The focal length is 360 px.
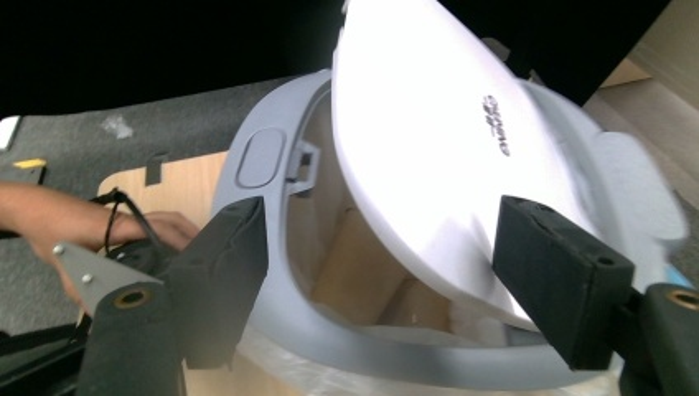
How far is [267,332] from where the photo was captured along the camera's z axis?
13.9 centimetres

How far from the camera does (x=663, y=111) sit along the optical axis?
63.02 inches

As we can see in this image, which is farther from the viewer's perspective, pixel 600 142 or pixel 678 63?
pixel 678 63

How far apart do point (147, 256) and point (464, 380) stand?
0.883 ft

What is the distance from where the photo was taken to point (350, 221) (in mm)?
295

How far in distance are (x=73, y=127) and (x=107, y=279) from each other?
61.39 inches

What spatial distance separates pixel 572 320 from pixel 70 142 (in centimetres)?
177.5

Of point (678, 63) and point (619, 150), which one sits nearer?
point (619, 150)

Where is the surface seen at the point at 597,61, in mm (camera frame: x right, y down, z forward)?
(732, -399, 1045)

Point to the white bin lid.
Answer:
(462,157)

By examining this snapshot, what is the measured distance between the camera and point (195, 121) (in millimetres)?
1468

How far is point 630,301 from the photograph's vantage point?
0.066 m

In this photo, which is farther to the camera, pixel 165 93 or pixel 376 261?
pixel 165 93

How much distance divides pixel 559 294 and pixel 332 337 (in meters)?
0.084

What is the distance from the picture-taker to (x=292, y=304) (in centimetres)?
13.8

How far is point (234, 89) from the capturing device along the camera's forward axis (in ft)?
5.203

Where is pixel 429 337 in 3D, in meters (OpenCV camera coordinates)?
(0.032, 0.055, 0.141)

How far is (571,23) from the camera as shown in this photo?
3.111 ft
